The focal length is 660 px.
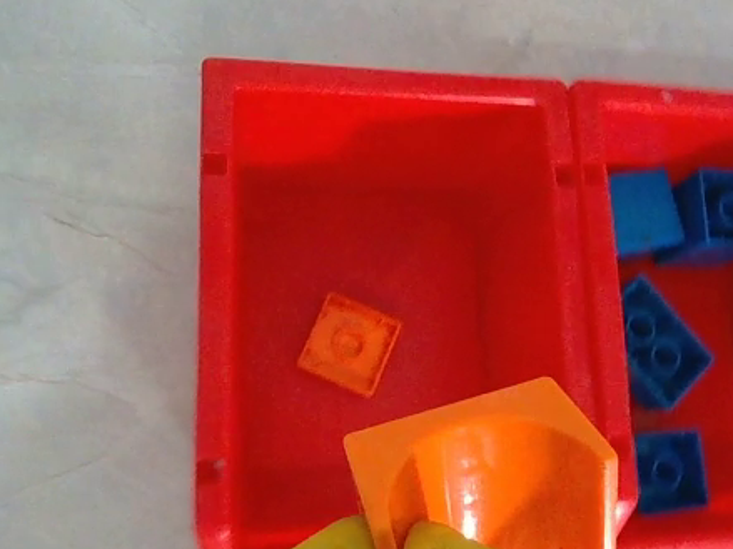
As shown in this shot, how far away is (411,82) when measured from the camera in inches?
8.46

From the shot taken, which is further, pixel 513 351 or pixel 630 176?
pixel 630 176

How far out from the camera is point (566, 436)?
9.8cm

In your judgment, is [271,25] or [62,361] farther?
[271,25]

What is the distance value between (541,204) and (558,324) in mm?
42

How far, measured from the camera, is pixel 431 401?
0.878 ft

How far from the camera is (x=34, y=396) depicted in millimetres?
248

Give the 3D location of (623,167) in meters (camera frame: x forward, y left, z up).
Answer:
(0.270, -0.106, 0.044)

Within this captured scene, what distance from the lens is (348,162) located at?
0.256 m

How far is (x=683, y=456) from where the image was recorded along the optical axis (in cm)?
25.7

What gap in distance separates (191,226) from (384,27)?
12.7 centimetres

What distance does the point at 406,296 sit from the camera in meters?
0.276

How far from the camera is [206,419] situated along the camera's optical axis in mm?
181

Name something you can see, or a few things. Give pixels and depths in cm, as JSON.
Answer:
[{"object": "curved orange brick", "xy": [506, 481], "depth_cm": 10.4}]

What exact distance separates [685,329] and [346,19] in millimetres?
201

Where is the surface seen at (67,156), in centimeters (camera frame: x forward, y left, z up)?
(27.1, 12.0, 4.8)

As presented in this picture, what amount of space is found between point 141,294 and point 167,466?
6.8cm

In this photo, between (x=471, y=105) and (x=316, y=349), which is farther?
(x=316, y=349)
